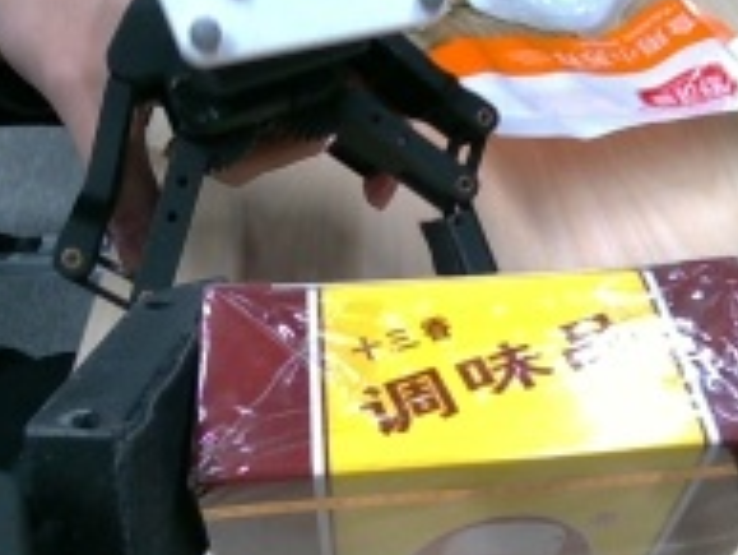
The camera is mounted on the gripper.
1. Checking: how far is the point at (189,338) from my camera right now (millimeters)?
Approximately 84 mm.
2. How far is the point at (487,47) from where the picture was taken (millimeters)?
Approximately 381 mm.
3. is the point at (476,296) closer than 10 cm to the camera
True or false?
True.
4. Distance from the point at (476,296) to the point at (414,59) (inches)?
Approximately 7.1 in.
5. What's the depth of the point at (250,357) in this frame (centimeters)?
Approximately 7.9 cm.
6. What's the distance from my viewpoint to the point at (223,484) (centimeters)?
Approximately 7.0 cm.
